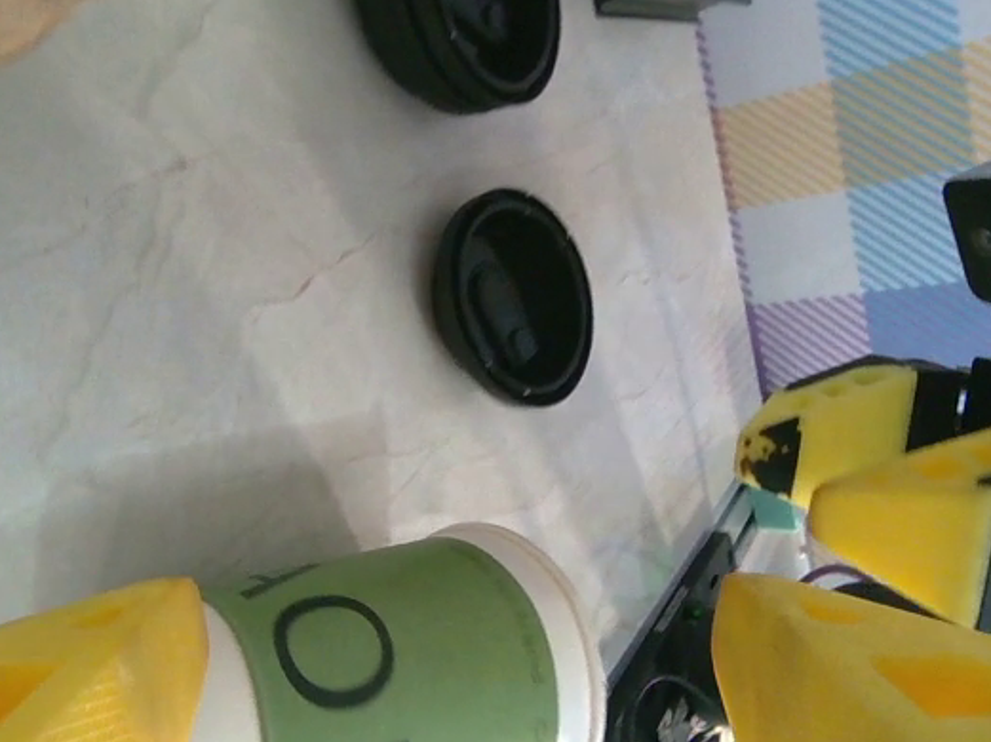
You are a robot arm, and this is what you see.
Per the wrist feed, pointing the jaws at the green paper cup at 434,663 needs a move down.
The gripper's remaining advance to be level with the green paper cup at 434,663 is 5 centimetres.
